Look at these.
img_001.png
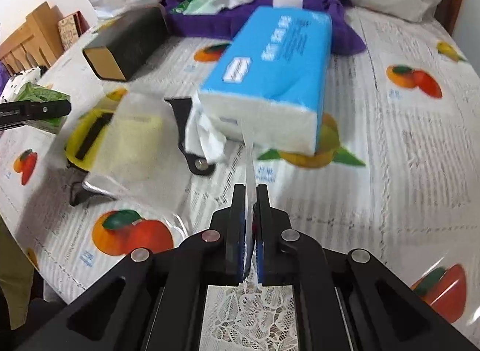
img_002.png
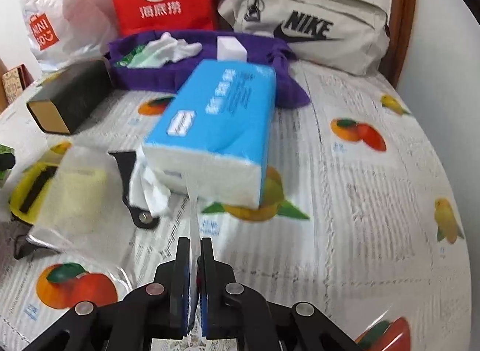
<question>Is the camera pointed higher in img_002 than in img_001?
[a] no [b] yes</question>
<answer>b</answer>
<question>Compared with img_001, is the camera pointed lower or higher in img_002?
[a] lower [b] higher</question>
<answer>b</answer>
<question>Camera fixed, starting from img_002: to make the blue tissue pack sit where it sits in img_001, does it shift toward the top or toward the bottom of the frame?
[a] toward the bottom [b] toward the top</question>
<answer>b</answer>
